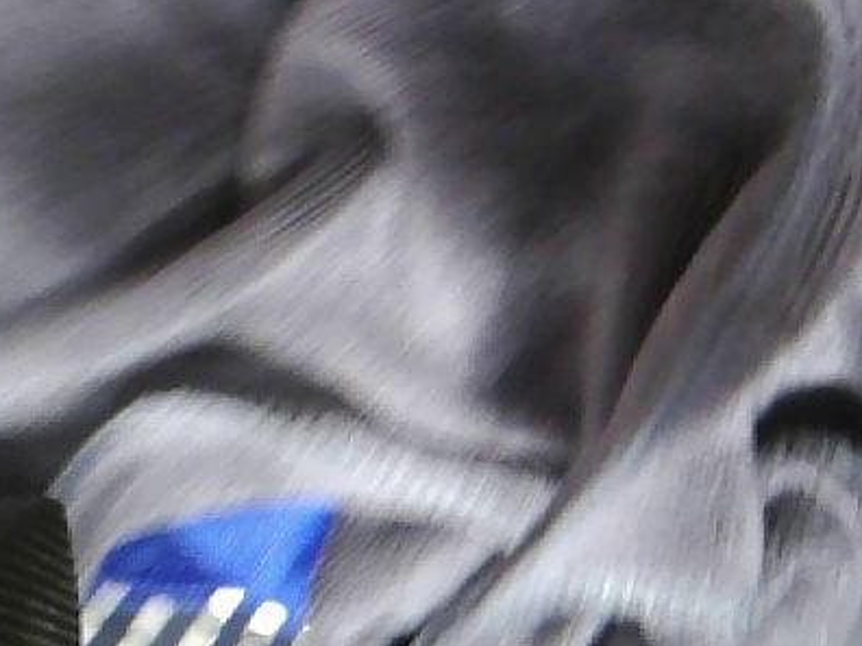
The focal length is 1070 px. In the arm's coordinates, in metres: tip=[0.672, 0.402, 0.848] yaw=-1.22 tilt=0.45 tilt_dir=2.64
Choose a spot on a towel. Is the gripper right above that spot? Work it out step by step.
Towel: at (521, 207)
Where the gripper would land: (630, 260)
Gap right in the image ≈ -0.018 m
Gap up in the image ≈ 0.007 m
Image right, in the arm's axes = (cos(yaw), sin(yaw)) = (cos(-1.22), sin(-1.22)) = (0.344, -0.939)
Image up, in the arm's axes = (-sin(yaw), cos(yaw)) = (0.939, 0.344)
Move = gap right × image right + gap up × image up = -0.018 × (0.344, -0.939) + 0.007 × (0.939, 0.344) = (0.000, 0.019) m
Goal = tip + move = (0.672, 0.402) + (0.000, 0.019) = (0.672, 0.421) m
Length of the move = √(0.000² + 0.019²) = 0.019 m
Lined up (within 0.02 m)? 0.019 < 0.02, so yes
